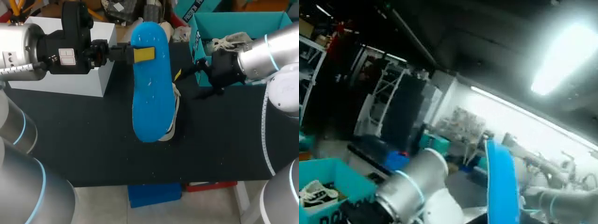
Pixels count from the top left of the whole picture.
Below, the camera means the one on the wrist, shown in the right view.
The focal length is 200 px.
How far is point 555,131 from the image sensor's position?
4950 millimetres

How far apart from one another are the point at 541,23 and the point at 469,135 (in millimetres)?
3661

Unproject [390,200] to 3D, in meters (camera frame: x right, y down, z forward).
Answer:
(-0.129, 0.170, 0.369)

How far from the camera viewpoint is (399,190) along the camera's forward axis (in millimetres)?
389

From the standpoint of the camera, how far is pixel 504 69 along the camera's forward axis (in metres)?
4.890

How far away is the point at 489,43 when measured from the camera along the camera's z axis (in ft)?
13.637

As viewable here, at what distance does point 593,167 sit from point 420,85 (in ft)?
17.436

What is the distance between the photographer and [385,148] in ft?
6.372

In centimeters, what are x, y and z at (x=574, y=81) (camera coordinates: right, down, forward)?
(257.5, -73.4, 354.5)

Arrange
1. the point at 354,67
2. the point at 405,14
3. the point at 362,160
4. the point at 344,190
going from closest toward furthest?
the point at 344,190 < the point at 362,160 < the point at 405,14 < the point at 354,67

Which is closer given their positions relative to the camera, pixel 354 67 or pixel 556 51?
pixel 556 51

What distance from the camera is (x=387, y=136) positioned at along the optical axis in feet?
6.499

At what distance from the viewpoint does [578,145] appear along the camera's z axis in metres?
4.678

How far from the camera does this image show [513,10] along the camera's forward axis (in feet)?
9.144

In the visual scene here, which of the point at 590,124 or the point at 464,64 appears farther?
the point at 464,64

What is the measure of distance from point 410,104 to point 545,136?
171.64 inches

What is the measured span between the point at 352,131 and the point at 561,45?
16.051ft
